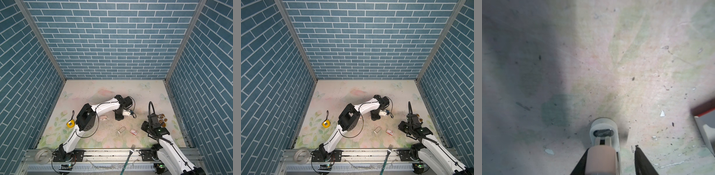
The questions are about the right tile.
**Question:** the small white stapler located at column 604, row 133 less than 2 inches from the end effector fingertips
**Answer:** yes

